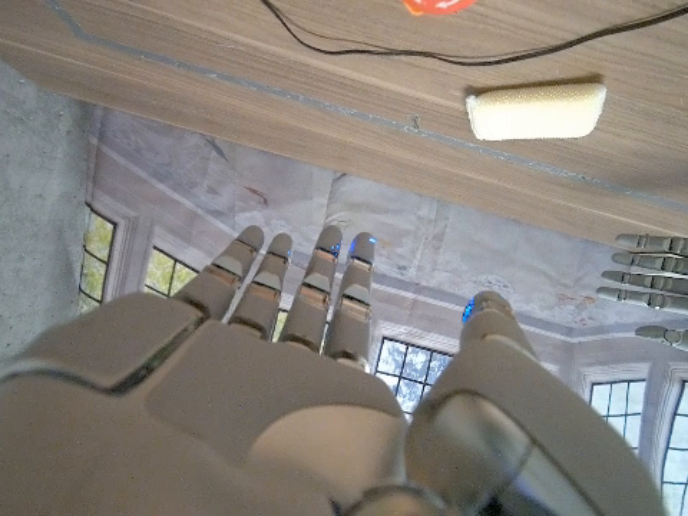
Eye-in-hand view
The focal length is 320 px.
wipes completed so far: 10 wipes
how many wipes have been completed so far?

10 wipes have been completed so far.

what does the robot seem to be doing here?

it seems to be reaching toward a table, maybe to pick up or wipe with the sponge-like pad.

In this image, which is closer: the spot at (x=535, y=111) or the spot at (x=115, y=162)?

the spot at (x=535, y=111)

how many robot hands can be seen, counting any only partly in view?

two

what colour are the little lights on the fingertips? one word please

blue

